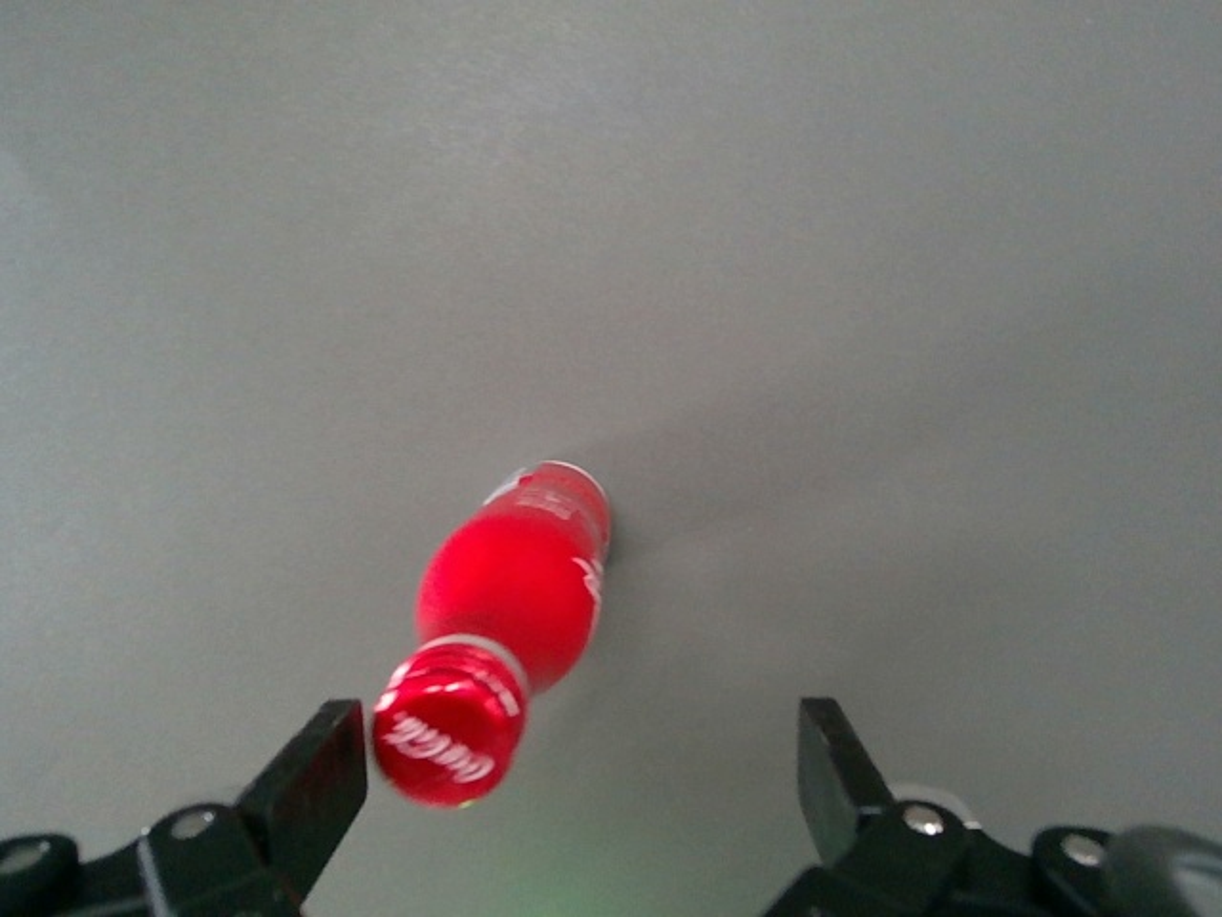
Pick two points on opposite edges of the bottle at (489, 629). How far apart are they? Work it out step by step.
Actual size ≈ 4.0 cm
Edge pixels: (421, 586), (561, 675)
Size in pixels = √((561 - 421)² + (675 - 586)²) = 166 px
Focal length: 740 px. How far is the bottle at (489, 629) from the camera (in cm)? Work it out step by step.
Distance from the camera = focal length × actual size / size in pixels = 740 × 4.0 / 166 = 17.8 cm
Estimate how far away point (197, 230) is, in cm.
30.7
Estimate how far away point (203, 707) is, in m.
0.34
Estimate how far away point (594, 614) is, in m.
0.19
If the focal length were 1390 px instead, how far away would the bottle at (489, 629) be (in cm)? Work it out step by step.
Distance from the camera = focal length × actual size / size in pixels = 1390 × 4.0 / 166 = 33.5 cm
